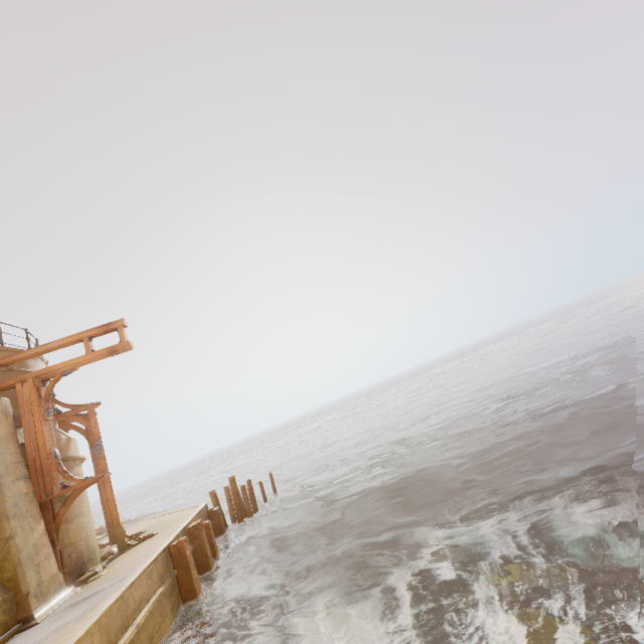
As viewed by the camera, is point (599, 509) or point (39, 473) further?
point (39, 473)

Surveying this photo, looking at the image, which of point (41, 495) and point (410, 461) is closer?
point (41, 495)

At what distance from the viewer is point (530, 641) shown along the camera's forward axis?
3.99 metres

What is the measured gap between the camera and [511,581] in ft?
18.7

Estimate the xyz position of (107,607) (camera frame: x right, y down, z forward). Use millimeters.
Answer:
(-3909, 5191, 5859)

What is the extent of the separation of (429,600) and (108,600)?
606 centimetres

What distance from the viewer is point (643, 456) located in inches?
324

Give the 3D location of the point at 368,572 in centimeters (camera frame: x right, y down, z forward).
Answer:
(119, 638, 821)

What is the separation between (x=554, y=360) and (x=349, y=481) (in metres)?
22.6

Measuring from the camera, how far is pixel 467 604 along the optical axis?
5320mm

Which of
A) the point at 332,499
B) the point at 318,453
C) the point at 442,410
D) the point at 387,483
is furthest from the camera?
the point at 318,453

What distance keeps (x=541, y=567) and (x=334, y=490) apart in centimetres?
1219

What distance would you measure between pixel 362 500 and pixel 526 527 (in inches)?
293

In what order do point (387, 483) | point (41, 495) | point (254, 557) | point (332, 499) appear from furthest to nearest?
point (332, 499) → point (387, 483) → point (254, 557) → point (41, 495)

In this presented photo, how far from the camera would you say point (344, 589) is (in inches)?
312

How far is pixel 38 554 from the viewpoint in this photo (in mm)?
7562

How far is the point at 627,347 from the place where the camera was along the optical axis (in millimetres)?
21500

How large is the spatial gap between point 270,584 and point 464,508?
6.24m

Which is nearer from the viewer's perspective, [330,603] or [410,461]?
[330,603]

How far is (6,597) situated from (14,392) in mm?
5270

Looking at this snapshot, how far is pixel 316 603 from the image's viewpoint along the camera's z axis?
782 cm

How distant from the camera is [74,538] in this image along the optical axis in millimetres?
9148

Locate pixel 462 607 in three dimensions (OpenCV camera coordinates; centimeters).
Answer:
(236, 479, 540)
